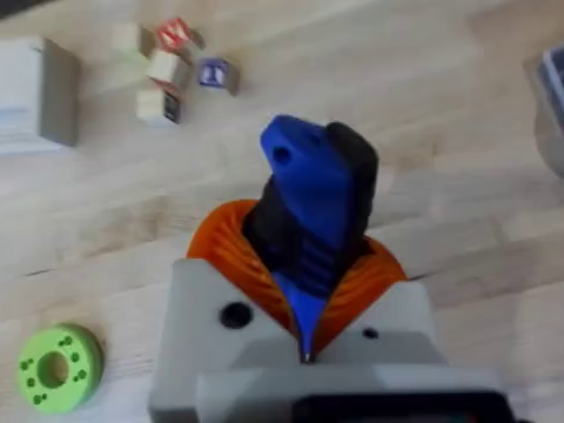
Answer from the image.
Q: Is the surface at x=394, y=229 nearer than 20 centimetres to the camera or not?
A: No
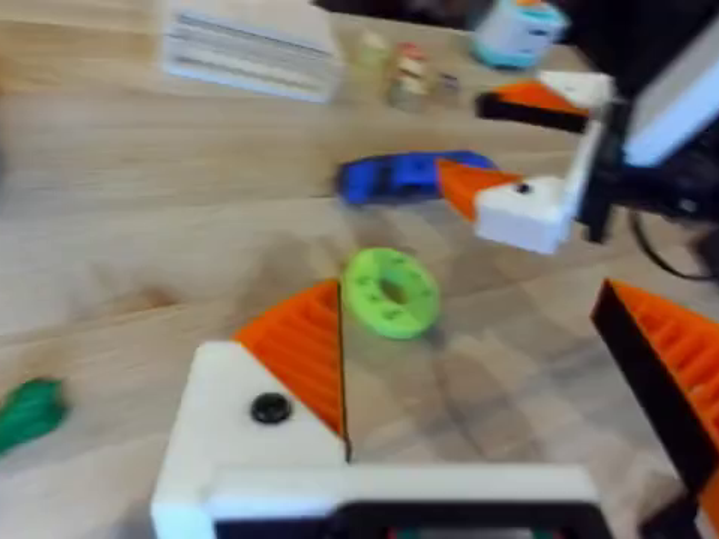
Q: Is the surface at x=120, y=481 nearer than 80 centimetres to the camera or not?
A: Yes
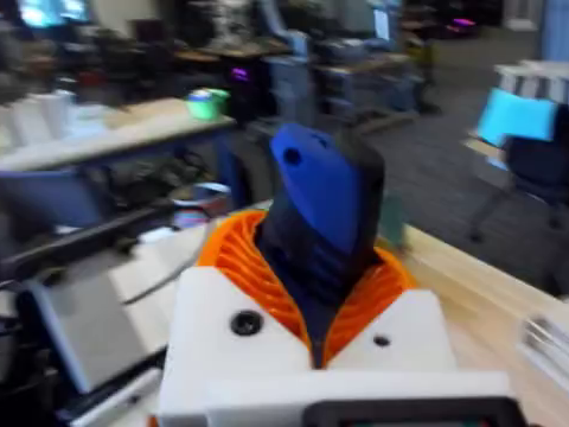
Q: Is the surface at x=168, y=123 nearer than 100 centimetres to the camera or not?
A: No
